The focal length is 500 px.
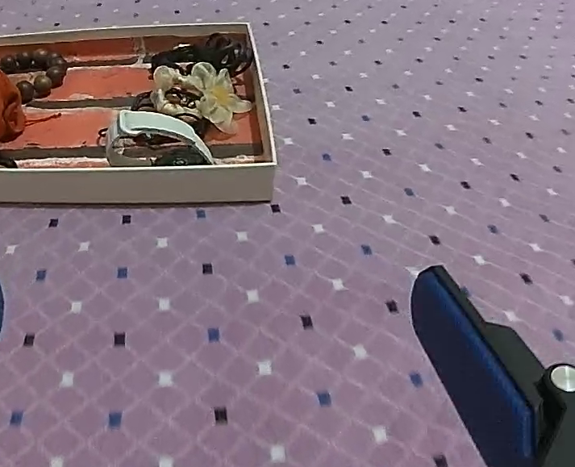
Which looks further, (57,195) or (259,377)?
(57,195)

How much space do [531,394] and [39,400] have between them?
0.242 m

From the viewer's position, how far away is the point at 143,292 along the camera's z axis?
29.8cm

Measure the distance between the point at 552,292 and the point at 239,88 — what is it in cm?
33.6

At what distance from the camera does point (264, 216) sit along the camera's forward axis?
1.166 feet

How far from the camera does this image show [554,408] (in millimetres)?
73

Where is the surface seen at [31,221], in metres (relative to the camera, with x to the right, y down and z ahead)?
(-0.184, -0.003, 0.327)

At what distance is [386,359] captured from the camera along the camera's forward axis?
0.911ft

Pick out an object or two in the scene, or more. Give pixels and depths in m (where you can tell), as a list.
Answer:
- white flower clip (218, 95): 0.416 m
- white band (160, 126)
- brown bead bracelet (35, 73)

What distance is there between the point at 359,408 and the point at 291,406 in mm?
36

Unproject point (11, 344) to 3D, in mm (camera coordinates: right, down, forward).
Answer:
(-156, 72, 255)

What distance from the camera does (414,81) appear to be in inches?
19.96

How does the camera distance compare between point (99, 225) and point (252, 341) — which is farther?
point (99, 225)

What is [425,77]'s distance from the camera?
513mm

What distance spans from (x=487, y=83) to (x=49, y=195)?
0.460 m

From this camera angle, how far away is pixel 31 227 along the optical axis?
324mm

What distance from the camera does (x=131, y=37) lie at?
49.1cm

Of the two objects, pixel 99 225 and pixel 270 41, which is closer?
pixel 99 225
